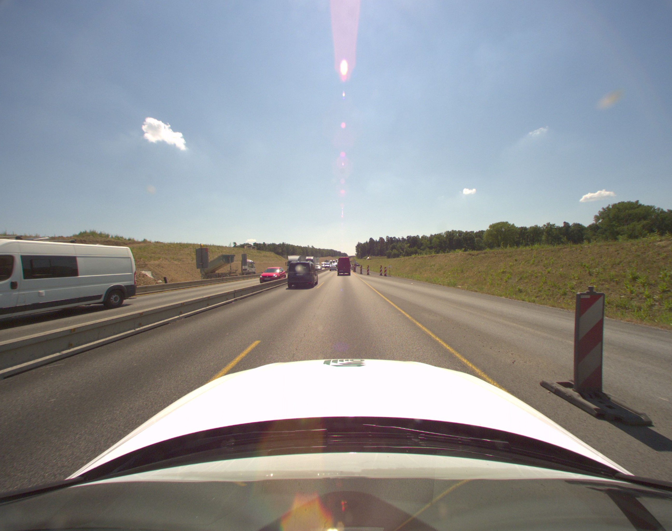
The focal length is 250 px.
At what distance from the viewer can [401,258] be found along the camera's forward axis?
194 feet

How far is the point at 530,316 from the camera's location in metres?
7.16

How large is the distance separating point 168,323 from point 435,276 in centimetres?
2176

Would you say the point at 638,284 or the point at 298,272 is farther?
the point at 298,272

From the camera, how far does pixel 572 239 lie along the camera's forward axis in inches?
618

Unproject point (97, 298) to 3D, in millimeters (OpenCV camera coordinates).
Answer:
(-8851, 1234, 9133)

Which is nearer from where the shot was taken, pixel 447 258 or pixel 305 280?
pixel 305 280

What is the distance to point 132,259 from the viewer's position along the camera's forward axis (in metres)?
10.8

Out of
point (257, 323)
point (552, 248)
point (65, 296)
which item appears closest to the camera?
point (257, 323)

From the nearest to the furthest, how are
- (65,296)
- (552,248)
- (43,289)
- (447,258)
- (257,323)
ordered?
(257,323)
(43,289)
(65,296)
(552,248)
(447,258)

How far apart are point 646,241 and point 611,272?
2601 mm

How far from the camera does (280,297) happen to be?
39.9 feet

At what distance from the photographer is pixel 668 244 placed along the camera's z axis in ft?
35.0

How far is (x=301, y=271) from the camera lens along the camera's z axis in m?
16.1

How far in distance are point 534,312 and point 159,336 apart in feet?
33.3

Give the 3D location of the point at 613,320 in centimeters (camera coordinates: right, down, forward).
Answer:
(716, 146, 661)

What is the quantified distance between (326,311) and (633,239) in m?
17.1

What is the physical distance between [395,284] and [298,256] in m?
33.2

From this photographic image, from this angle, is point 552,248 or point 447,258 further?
point 447,258

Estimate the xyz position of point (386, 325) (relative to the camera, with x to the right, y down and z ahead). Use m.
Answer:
(1.15, 1.53, 6.33)

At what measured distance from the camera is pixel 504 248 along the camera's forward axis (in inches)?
950

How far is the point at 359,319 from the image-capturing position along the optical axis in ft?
23.0

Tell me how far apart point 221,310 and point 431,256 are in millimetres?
35397
